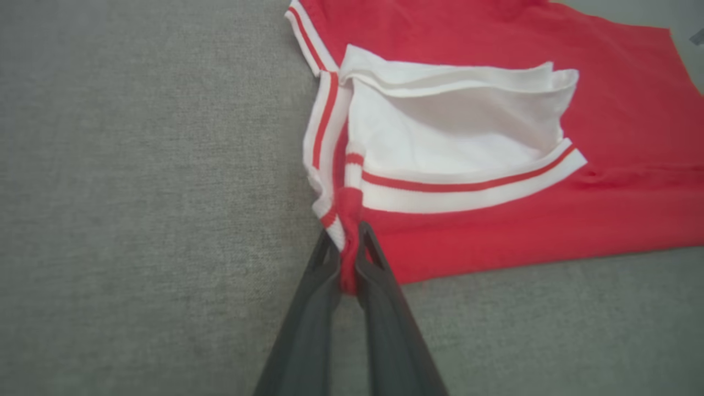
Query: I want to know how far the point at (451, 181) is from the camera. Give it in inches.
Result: The depth is 5.1 in.
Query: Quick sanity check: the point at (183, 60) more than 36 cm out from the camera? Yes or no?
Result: no
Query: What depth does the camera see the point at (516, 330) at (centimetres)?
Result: Estimated at 12.9 cm.
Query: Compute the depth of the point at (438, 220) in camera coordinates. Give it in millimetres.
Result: It's roughly 128 mm from the lens.
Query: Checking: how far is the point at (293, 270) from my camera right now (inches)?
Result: About 4.5 in.
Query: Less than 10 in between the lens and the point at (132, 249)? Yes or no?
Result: yes
